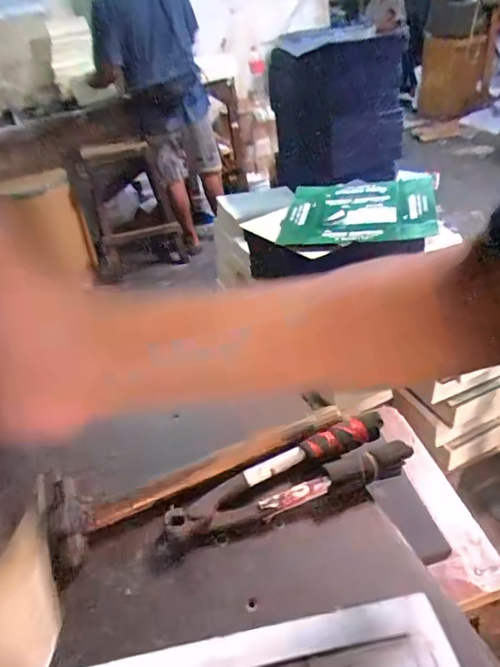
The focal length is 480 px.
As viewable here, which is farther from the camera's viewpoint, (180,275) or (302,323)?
(180,275)

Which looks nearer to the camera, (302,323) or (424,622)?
(302,323)

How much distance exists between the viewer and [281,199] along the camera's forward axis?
1442 mm

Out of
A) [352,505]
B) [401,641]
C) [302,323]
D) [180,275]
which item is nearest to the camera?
[302,323]

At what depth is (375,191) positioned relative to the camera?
1039 mm

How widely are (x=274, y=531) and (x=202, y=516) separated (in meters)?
0.06

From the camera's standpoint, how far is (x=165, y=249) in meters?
2.84

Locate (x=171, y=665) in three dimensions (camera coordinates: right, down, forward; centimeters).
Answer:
(-4.9, 20.8, 30.3)

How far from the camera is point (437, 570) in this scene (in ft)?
1.85

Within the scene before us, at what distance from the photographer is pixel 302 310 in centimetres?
23.2

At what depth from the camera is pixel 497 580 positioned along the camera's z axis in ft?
1.82

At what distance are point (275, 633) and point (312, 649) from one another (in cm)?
2.6

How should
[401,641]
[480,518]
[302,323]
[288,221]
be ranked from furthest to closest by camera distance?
[480,518] > [288,221] > [401,641] > [302,323]

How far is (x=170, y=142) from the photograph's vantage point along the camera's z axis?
2.74 metres

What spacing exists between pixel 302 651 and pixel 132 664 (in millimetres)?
108

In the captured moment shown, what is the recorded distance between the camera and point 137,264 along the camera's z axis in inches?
107.55

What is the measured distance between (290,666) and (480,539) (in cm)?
39.4

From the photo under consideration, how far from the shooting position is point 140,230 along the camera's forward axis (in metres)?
2.68

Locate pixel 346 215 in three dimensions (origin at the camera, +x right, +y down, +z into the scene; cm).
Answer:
(19.3, -23.6, 96.9)

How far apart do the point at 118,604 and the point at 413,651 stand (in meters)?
0.21

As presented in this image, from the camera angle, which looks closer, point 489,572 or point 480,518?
point 489,572

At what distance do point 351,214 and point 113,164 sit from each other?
2.12m

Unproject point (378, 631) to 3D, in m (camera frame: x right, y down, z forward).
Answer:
(0.082, 0.190, 0.308)
